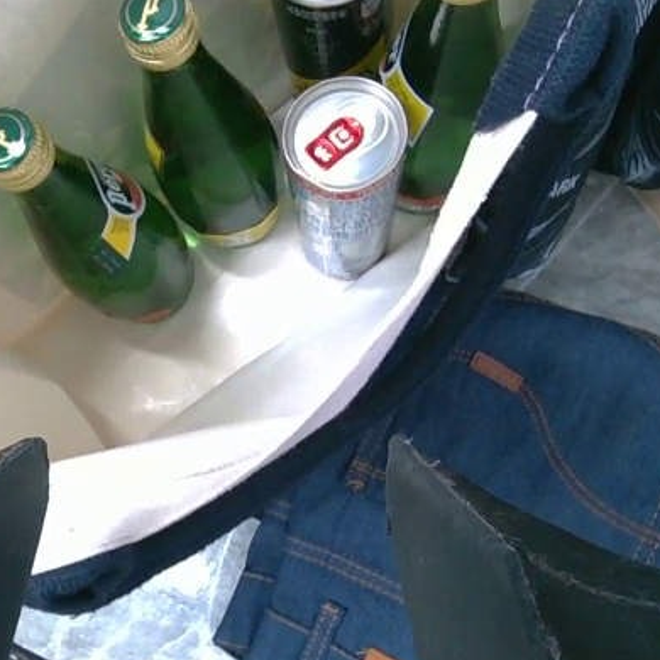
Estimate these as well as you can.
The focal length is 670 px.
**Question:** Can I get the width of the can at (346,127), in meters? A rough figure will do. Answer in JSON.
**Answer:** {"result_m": 0.05}

